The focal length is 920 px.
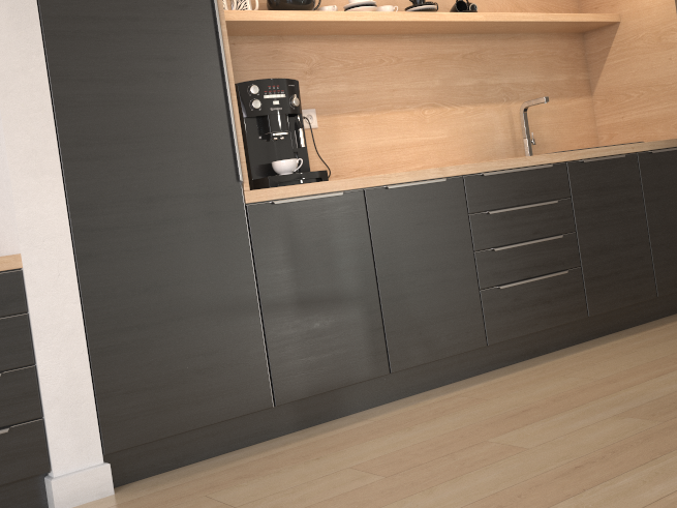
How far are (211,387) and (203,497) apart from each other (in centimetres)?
45

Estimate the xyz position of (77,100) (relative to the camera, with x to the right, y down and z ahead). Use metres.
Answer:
(-0.79, -0.46, 2.77)

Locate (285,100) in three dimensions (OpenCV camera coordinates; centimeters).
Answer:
(-19, -56, 332)

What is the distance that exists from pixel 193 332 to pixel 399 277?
0.86 m

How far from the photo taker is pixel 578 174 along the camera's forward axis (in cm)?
405

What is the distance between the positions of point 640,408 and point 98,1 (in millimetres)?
2101

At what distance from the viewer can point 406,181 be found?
11.4ft

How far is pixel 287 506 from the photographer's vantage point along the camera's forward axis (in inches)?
95.2

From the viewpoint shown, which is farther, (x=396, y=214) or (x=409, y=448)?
(x=396, y=214)

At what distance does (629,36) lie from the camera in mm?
4769

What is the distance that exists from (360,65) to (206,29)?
48.4 inches

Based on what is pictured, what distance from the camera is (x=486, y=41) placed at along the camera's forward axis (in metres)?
4.58

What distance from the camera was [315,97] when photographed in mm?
3980

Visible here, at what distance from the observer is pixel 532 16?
4416mm

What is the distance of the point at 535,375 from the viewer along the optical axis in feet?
11.7

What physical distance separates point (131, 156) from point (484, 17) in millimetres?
2068

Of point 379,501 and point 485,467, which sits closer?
point 379,501

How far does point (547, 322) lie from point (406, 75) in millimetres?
1321

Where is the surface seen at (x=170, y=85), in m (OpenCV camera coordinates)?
(-0.54, -0.54, 2.95)

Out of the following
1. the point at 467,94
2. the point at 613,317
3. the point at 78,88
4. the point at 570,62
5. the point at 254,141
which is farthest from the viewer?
the point at 570,62

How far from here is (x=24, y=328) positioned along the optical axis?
8.74ft

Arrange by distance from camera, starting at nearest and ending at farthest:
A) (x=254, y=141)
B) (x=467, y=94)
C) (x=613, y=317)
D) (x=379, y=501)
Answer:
(x=379, y=501) → (x=254, y=141) → (x=613, y=317) → (x=467, y=94)

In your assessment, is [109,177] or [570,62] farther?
[570,62]
